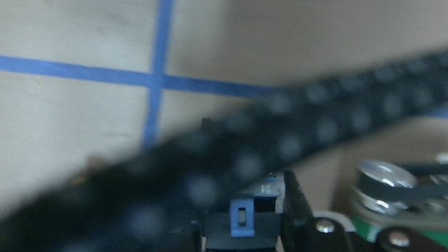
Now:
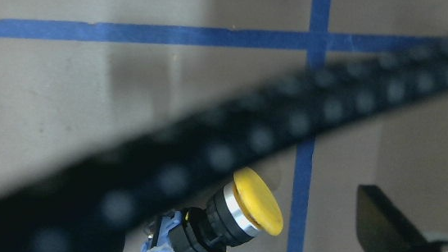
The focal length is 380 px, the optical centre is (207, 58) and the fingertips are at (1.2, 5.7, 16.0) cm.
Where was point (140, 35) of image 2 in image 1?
[10, 66]
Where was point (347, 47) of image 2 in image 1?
[182, 87]
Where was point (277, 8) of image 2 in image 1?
[124, 53]
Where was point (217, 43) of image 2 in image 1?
[74, 76]
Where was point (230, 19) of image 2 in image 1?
[85, 58]
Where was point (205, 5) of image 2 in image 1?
[65, 46]
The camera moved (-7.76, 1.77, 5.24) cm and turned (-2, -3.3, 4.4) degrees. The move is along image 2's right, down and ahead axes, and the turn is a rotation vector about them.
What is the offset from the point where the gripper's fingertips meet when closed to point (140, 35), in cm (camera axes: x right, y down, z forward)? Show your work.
Same point in image 1: (10, 66)
Lens distortion: small
Corrected for the turn = (10, 66) rotated by (2, 3.3, -4.4) degrees = (38, 67)
Disparity in x = 38 − 140 = -102 px
Pixels from centre = 38 − 207 = -169 px
Depth = (focal length × move right − pixels from centre × move ahead) / disparity = (380 × (-7.76) − (-169) × 5.24) / (-102) = (-2948.8 − (-885.56)) / (-102) = -2063.24 / (-102) = 20.2 cm
Right of the camera = (x − centre x) × depth / focal length = (140 − 207) × 20.2 / 380 = -3.6 cm
Down from the camera = (y − centre y) × depth / focal length = (35 − 58) × 20.2 / 380 = -1.2 cm
From the fingertips = (right, down, depth) − fingertips = (-3.6, -1.2, 20.2) − (1.2, 5.7, 16.0) = (-4.8, -6.9, 4.2) cm
If I closed now, would that point be between the fingertips? no
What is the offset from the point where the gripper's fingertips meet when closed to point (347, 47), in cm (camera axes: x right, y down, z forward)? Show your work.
Same point in image 1: (182, 87)
Lens distortion: small
Corrected for the turn = (182, 87) rotated by (2, 3.3, -4.4) degrees = (206, 75)
Disparity in x = 206 − 347 = -141 px
Pixels from centre = 206 − 207 = -1 px
Depth = (focal length × move right − pixels from centre × move ahead) / disparity = (380 × (-7.76) − (-1) × 5.24) / (-141) = (-2948.8 − (-5.24)) / (-141) = -2943.56 / (-141) = 20.9 cm
Right of the camera = (x − centre x) × depth / focal length = (347 − 207) × 20.9 / 380 = 7.7 cm
Down from the camera = (y − centre y) × depth / focal length = (47 − 58) × 20.9 / 380 = -0.6 cm
From the fingertips = (right, down, depth) − fingertips = (7.7, -0.6, 20.9) − (1.2, 5.7, 16.0) = (6.5, -6.3, 4.9) cm
If I closed now, would that point be between the fingertips? no
